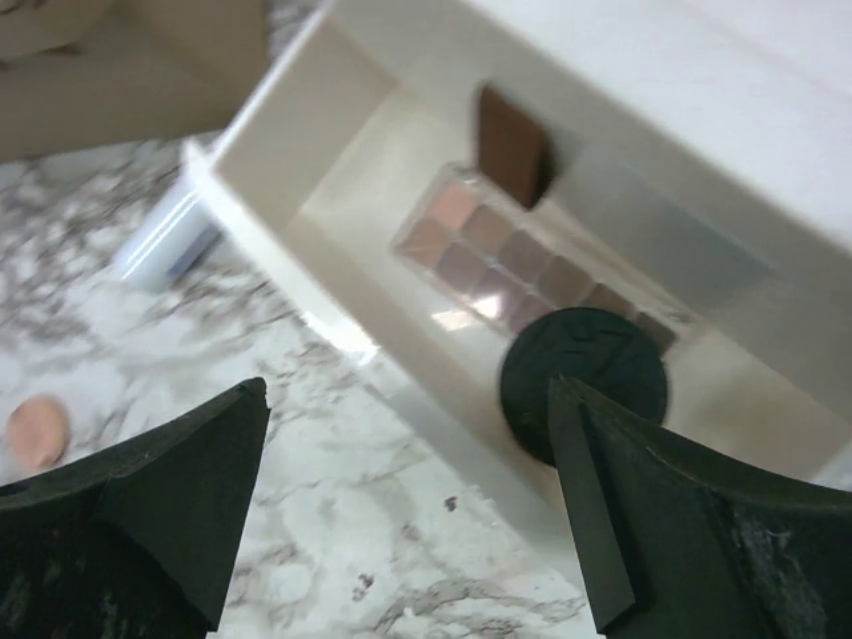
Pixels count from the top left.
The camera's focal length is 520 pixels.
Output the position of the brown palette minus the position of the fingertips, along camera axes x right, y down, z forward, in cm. 2.0, -5.8, 9.6
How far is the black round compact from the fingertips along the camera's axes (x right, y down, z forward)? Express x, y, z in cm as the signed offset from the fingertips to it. 6.4, -1.1, 4.2
